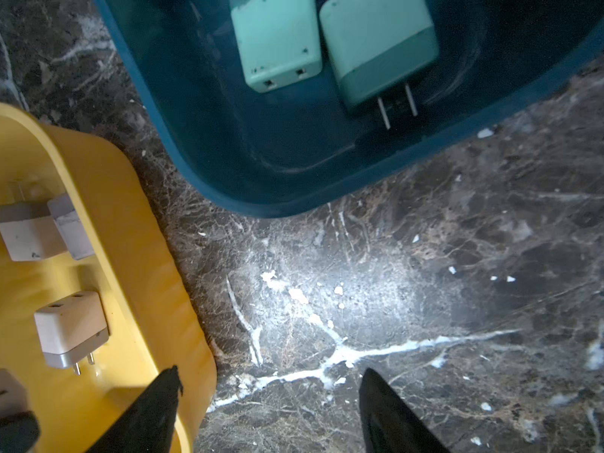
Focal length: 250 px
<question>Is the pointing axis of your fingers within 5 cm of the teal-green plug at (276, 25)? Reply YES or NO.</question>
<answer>NO</answer>
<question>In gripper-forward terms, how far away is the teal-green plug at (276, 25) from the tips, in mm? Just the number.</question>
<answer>86</answer>
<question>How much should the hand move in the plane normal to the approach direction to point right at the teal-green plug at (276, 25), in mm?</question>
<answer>3 right, then 115 up</answer>
